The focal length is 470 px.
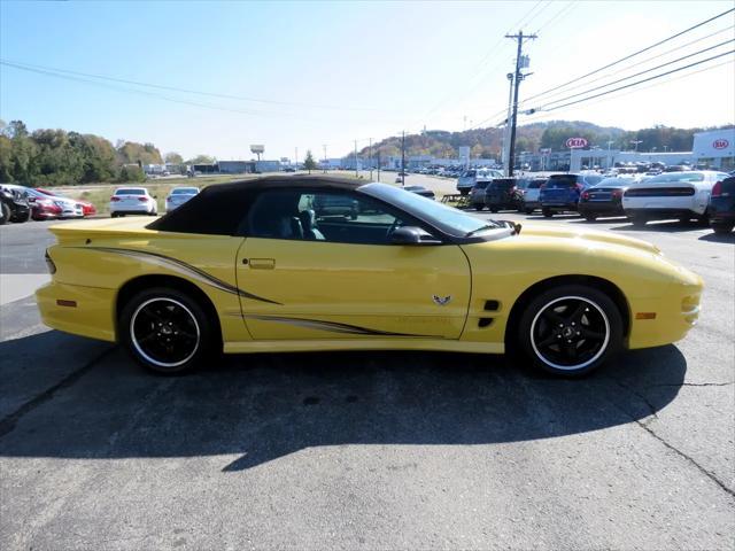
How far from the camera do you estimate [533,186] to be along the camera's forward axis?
71.7 feet

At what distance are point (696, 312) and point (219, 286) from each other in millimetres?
3413

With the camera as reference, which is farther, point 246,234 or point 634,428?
point 246,234

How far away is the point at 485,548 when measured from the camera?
6.26 ft

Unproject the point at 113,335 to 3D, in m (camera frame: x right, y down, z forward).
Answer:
(-1.94, 0.46, 3.62)

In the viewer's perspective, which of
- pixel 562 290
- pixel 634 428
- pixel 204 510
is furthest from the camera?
pixel 562 290

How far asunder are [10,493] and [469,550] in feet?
7.17

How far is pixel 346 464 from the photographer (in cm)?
248

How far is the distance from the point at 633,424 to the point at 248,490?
2.21 metres

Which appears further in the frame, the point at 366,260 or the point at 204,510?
the point at 366,260

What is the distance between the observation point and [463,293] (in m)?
3.24

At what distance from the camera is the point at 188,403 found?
3172mm

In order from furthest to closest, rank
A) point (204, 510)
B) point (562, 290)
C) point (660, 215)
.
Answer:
point (660, 215) > point (562, 290) > point (204, 510)

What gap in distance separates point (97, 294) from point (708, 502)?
12.9ft

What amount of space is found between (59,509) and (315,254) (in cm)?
198

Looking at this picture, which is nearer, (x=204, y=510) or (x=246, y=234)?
(x=204, y=510)

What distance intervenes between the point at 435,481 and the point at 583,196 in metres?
15.8

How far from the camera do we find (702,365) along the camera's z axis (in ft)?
11.7

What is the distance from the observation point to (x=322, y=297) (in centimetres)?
333

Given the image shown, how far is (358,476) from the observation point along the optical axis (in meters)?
2.38

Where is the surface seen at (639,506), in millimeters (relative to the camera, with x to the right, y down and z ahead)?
(1219, 1039, 2131)

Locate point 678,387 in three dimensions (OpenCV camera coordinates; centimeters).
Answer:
(213, 77, 325)

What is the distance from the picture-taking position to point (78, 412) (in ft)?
10.2
